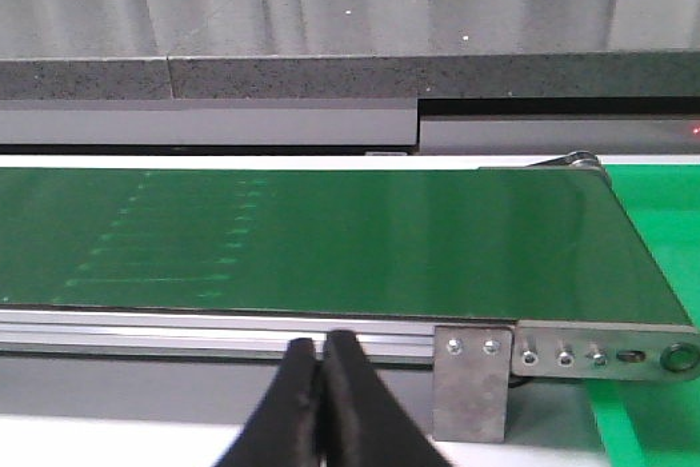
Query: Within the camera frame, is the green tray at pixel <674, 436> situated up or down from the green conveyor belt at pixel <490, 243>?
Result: down
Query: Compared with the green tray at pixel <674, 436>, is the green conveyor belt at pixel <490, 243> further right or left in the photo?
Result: left
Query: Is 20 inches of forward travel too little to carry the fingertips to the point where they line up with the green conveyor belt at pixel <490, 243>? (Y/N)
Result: N
